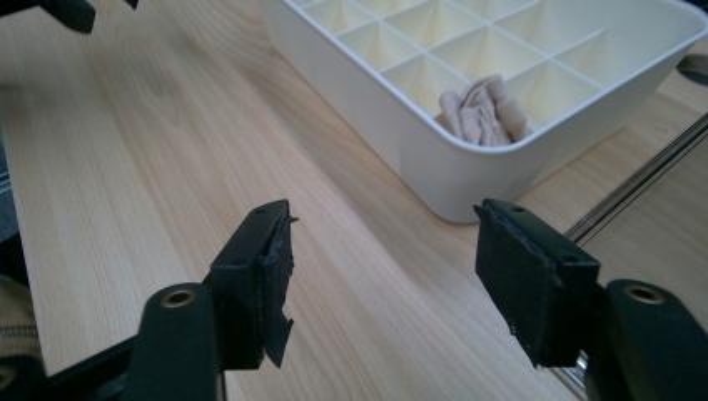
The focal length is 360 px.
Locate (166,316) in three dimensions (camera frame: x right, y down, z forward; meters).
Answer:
(-0.032, 0.020, 0.061)

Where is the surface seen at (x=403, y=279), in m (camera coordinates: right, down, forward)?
(0.029, 0.046, 0.212)

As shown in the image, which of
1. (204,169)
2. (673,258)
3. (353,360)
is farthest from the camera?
(204,169)

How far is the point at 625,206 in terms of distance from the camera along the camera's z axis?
9.10 inches

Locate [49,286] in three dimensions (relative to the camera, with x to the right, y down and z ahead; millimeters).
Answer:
(-187, 53, 221)

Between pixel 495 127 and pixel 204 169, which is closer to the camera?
pixel 495 127

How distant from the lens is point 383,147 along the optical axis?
0.25 m

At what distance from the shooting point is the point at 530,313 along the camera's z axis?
0.07 m

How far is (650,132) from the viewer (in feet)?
0.88

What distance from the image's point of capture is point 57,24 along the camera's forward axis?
0.42m

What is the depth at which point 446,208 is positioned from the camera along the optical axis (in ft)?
0.71

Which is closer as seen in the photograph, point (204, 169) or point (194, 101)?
point (204, 169)

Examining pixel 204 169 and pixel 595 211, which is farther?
pixel 204 169

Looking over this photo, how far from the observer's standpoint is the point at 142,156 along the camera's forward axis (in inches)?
11.13

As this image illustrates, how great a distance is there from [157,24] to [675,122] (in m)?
0.50

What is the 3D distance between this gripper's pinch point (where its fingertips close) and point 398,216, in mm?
127

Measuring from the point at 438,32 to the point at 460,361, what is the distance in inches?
10.80

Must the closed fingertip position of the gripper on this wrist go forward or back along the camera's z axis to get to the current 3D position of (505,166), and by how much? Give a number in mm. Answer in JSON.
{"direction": "forward", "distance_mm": 67}

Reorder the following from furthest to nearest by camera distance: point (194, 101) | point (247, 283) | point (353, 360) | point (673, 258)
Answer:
point (194, 101) > point (673, 258) > point (353, 360) > point (247, 283)

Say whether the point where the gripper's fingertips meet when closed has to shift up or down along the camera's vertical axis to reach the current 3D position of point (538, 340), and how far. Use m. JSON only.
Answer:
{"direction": "down", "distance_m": 0.021}

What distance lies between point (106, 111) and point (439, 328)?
0.33 meters

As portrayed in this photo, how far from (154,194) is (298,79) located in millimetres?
157

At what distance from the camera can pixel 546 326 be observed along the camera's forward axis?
0.227 feet

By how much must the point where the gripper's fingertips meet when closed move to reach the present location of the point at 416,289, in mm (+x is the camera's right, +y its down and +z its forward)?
(27, 45, 96)

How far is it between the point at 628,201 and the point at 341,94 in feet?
0.67

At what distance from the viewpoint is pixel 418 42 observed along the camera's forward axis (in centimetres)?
32.9

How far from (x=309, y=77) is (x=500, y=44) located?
15.4cm
